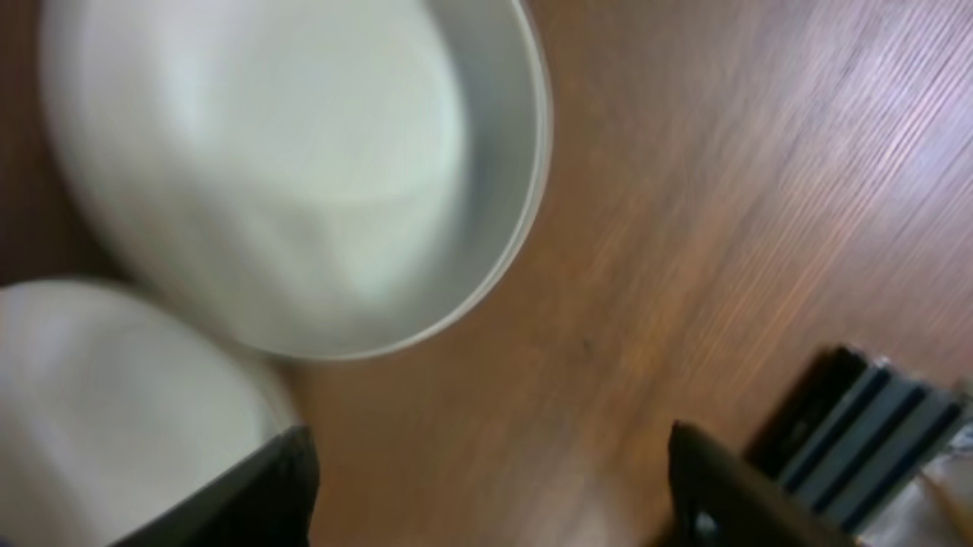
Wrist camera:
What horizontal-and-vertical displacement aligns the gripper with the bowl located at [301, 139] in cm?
Left 9.1 centimetres / up 3.0 centimetres.
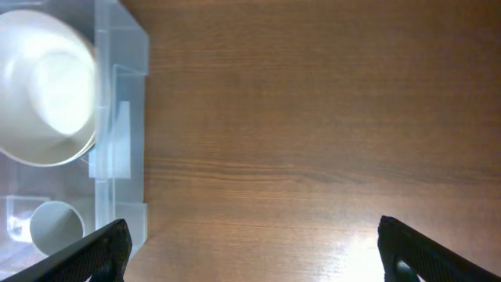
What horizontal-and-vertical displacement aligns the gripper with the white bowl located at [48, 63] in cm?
Left 30.4 centimetres / up 1.9 centimetres.
